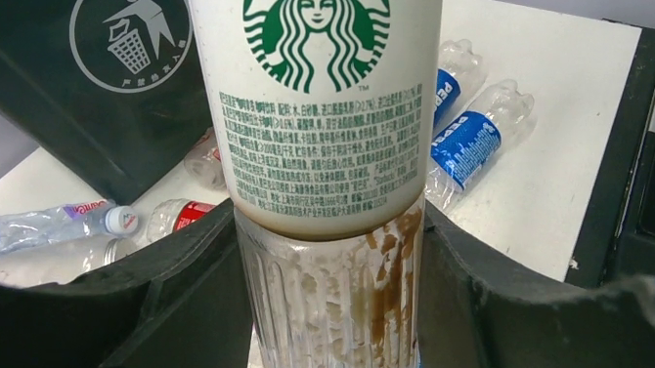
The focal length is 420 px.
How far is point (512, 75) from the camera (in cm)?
58.2
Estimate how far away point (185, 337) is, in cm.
8.0
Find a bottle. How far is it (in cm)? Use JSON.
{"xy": [467, 143], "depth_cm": 45.8}
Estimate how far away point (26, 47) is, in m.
0.348
